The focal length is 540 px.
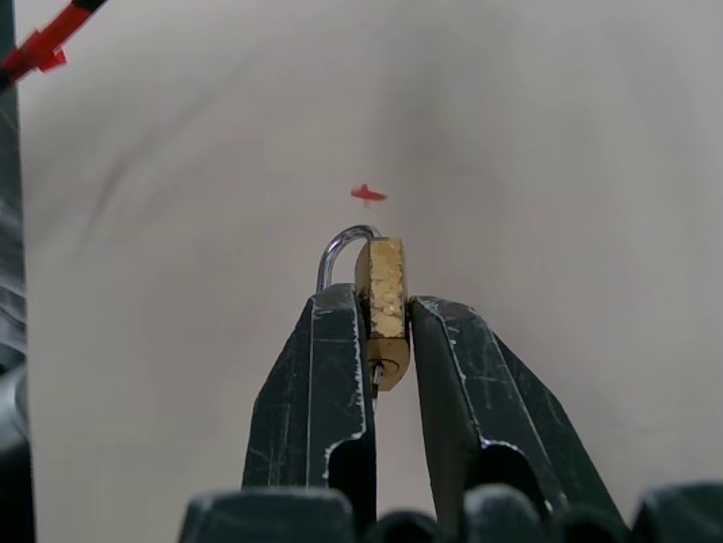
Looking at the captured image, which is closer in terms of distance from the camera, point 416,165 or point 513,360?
point 513,360

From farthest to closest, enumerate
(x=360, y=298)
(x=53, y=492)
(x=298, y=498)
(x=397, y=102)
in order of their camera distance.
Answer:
(x=397, y=102), (x=53, y=492), (x=360, y=298), (x=298, y=498)

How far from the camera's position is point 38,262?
27.1 cm

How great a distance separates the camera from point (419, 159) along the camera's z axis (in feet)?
0.767

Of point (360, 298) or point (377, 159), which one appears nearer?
point (360, 298)

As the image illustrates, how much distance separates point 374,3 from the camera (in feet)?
0.967

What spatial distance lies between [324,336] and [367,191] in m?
0.160

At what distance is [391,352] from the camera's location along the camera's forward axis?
0.310 feet

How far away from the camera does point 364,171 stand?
0.238 meters

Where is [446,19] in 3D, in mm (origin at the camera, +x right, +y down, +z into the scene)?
(43, -127, 273)

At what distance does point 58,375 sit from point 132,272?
0.188 ft

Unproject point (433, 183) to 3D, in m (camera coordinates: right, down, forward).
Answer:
(0.030, -0.037, 0.225)

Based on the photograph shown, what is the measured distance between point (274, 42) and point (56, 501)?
0.251 m

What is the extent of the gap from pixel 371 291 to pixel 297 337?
0.026 metres

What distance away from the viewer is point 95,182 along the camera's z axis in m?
0.286

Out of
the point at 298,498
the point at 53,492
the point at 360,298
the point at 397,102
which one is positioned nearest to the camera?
the point at 298,498

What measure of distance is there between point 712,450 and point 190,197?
229 millimetres

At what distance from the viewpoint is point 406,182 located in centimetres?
22.9

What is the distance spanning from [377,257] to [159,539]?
143mm

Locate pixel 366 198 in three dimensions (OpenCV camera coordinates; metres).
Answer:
(0.002, -0.031, 0.230)

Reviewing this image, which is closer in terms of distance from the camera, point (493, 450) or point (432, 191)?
point (493, 450)

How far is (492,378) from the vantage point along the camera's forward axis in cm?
7.1

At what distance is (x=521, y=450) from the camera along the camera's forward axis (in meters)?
0.063
